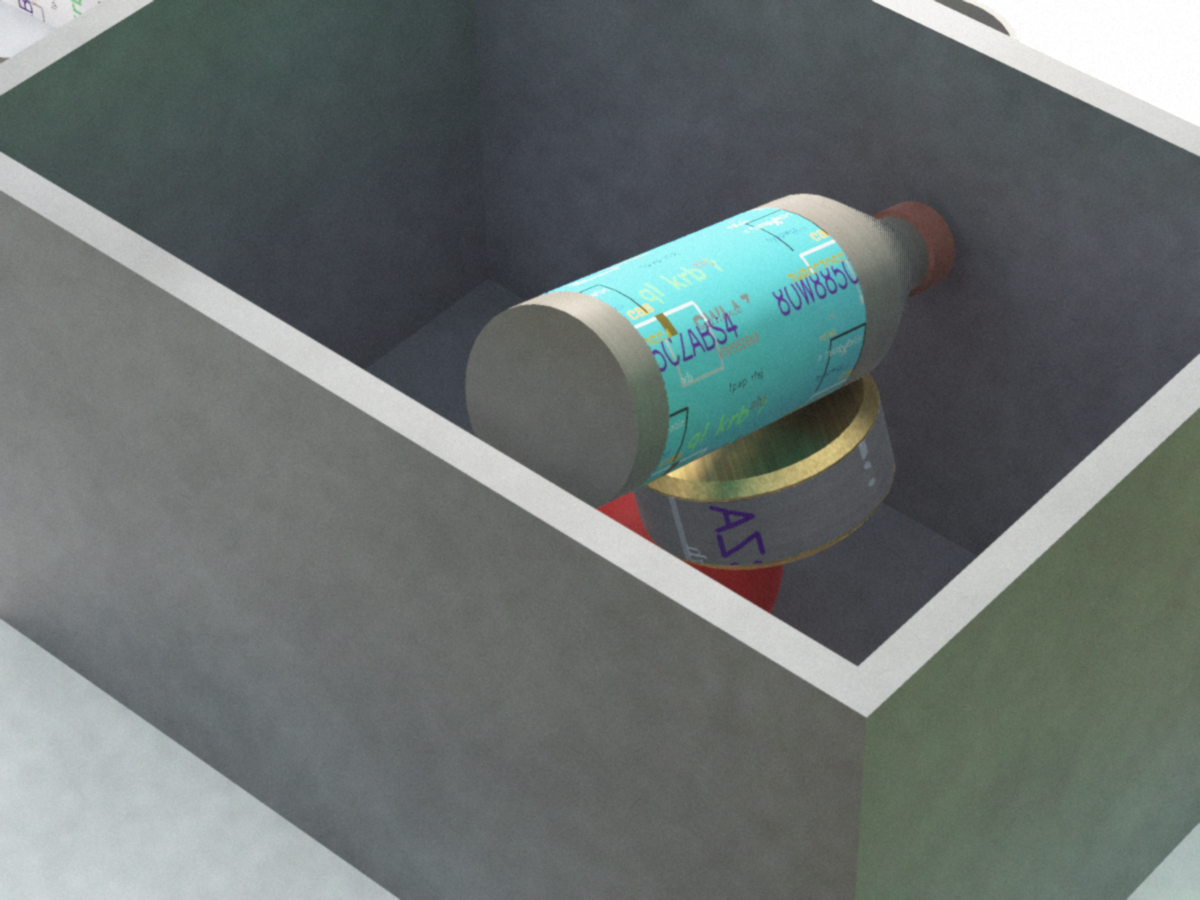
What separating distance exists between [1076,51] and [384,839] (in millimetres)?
531

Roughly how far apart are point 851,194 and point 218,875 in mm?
314

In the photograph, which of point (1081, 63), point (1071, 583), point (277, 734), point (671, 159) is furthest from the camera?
point (1081, 63)

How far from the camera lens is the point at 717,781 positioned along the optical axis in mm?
908

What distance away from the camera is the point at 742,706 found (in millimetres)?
879

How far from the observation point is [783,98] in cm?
112.3

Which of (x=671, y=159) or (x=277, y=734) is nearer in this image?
(x=277, y=734)

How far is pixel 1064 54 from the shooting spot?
1409 millimetres

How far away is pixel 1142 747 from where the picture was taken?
1.020 meters

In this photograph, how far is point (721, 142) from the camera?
3.801ft

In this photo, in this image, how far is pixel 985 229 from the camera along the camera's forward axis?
1.090 metres

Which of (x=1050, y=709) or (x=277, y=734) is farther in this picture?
(x=277, y=734)

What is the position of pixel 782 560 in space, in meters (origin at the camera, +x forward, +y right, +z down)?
(1.043, 0.058, 0.035)

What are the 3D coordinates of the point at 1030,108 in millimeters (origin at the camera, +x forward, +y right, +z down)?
(1045, 136, -108)

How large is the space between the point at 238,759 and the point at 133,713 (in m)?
0.055

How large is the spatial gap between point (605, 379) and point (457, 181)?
33.5 centimetres

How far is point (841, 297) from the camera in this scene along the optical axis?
1.011 m

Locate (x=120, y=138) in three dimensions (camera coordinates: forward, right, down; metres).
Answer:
(1.091, -0.159, -0.103)

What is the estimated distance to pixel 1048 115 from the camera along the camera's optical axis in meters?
1.041

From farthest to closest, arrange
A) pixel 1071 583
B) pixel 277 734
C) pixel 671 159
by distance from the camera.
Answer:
pixel 671 159 → pixel 277 734 → pixel 1071 583

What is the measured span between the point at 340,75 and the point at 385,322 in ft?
0.412

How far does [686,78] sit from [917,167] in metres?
0.101
